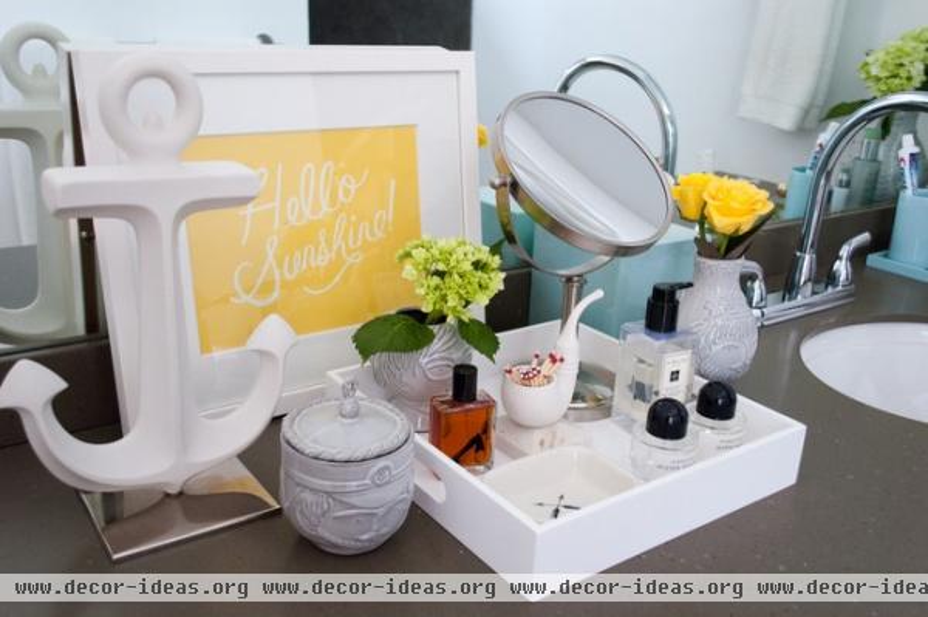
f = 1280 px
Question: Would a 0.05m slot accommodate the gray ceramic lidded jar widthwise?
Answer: no

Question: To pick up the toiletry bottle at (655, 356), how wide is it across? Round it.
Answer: approximately 0.07m

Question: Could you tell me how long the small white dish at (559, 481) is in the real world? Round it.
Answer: approximately 0.13m

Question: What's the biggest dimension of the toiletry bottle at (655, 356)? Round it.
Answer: approximately 0.14m

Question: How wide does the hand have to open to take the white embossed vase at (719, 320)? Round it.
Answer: approximately 0.08m

